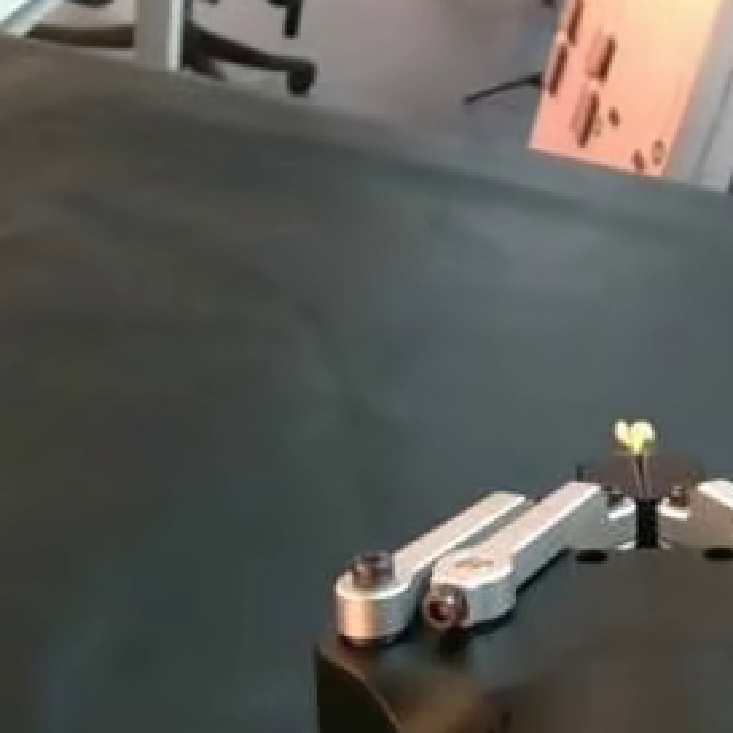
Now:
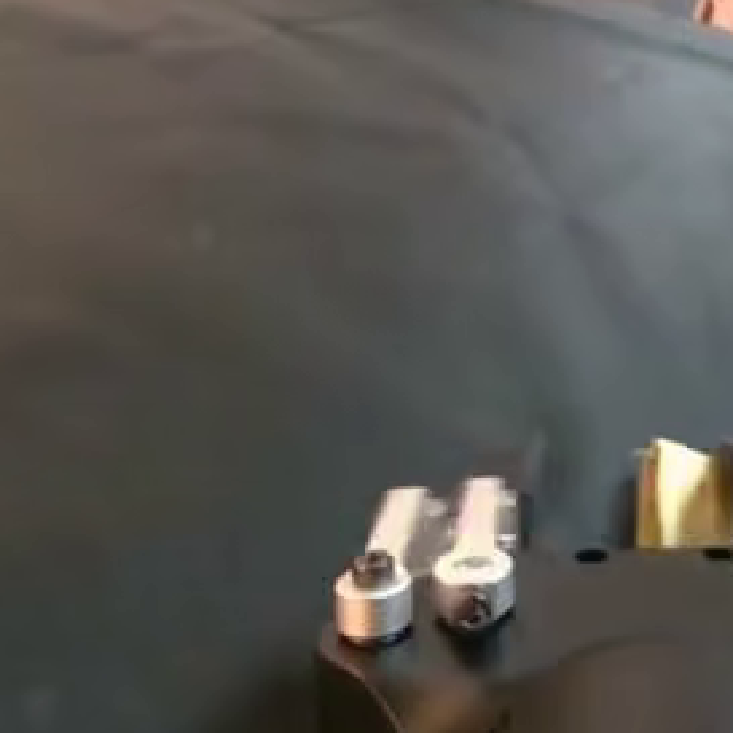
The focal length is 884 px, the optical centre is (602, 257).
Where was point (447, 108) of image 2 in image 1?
[237, 286]
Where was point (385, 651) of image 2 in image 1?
on the gripper
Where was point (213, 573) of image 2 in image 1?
out of view
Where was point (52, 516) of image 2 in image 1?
out of view
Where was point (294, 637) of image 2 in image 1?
out of view
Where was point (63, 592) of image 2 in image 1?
out of view
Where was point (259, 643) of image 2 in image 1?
out of view
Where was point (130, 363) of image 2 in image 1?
out of view
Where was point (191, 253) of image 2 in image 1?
out of view
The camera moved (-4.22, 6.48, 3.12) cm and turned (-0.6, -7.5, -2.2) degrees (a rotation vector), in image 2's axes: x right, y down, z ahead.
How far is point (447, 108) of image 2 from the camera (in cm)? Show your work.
Match in image 1: (237, 286)
Lens distortion: small
Corrected for the turn = (237, 286) rotated by (0.6, 7.5, 2.2) degrees = (366, 264)
Shift in y = 264 − 108 = 156 px
Pixels from centre = 264 − 257 = 7 px
Depth = (focal length × move down − pixels from centre × move ahead) ÷ shift = (884 × 6.48 − 7 × 3.12) ÷ 156 = (5728.32 − 21.84) ÷ 156 = 5706.48 ÷ 156 = 36.6 cm
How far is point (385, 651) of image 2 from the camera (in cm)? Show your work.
Match in image 1: it moves with the camera, so can't triangulate
Depth by eye ≈ 14.6 cm
